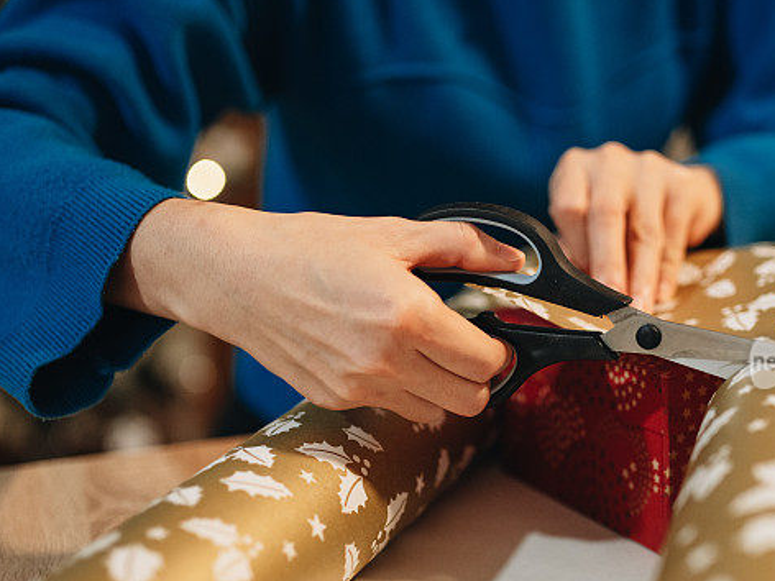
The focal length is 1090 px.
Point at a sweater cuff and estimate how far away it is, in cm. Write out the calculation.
Pixel: (77, 302)
Edge pixels: (41, 414), (127, 168)
Span in pixels = sqrt((127 - 41)**2 + (414 - 168)**2) = 261 px
True span ~ 12.3 cm
Depth = focal length * true span / span in pixels = 1090 * 12.3 / 261 = 51.4 cm
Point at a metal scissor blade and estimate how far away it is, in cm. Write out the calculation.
Pixel: (674, 340)
Edge pixels: (603, 333), (752, 353)
Span in pixels = sqrt((752 - 603)**2 + (353 - 333)**2) = 150 px
True span ~ 6.5 cm
Depth = focal length * true span / span in pixels = 1090 * 6.5 / 150 = 47.2 cm
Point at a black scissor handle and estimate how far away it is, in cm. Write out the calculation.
Pixel: (542, 273)
Edge pixels: (426, 212), (621, 307)
Span in pixels = sqrt((621 - 426)**2 + (307 - 212)**2) = 217 px
True span ~ 9.8 cm
Depth = focal length * true span / span in pixels = 1090 * 9.8 / 217 = 49.2 cm
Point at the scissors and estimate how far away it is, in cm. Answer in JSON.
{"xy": [586, 301], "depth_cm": 49.2}
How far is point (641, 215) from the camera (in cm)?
57.5
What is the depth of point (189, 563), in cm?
40.1
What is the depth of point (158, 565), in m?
0.397
